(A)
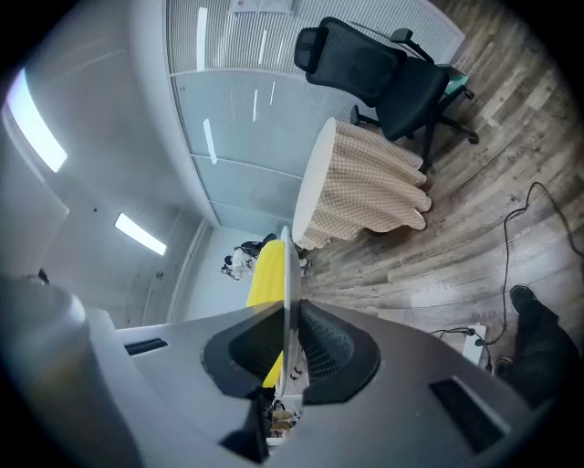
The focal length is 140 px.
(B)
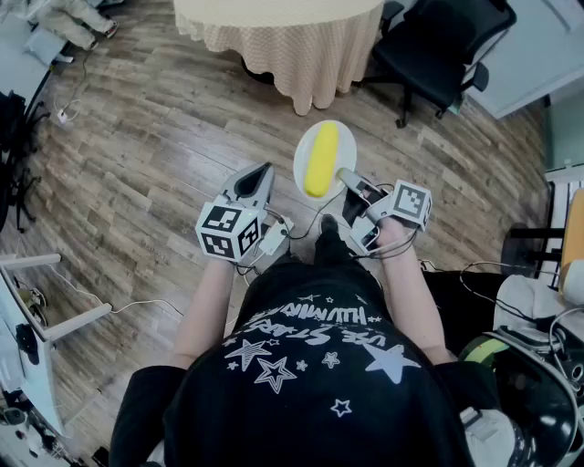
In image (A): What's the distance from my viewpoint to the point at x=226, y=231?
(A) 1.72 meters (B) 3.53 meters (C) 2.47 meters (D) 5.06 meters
B

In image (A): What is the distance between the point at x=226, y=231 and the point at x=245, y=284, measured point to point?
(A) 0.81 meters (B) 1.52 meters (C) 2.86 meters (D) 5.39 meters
B

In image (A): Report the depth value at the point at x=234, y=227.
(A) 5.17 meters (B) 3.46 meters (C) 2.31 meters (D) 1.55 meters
B

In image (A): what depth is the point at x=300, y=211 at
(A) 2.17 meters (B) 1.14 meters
B

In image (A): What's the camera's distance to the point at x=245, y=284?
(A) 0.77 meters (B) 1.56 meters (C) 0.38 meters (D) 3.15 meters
D

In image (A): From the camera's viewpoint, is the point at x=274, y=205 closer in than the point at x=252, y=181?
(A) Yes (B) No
B

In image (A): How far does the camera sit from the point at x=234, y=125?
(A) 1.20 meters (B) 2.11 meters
A

